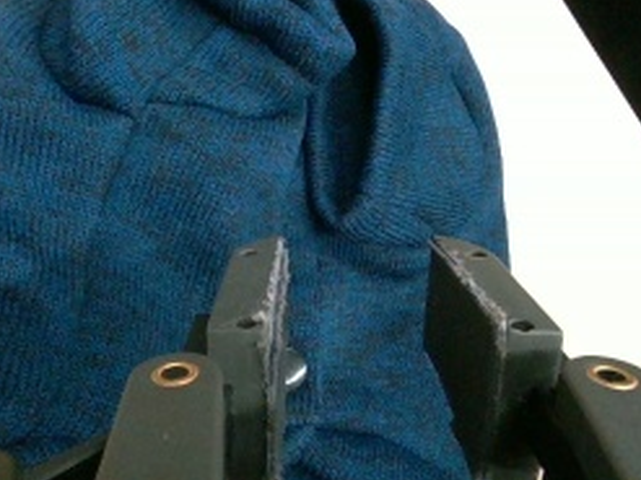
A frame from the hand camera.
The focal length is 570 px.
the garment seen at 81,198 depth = 14.0cm.
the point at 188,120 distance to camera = 17.1cm.
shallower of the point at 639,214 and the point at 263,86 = The point at 263,86.
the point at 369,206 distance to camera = 18.8cm.
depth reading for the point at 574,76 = 37.5cm.
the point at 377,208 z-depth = 18.9cm.
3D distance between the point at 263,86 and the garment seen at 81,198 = 7.3cm.
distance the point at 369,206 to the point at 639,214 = 25.0cm.
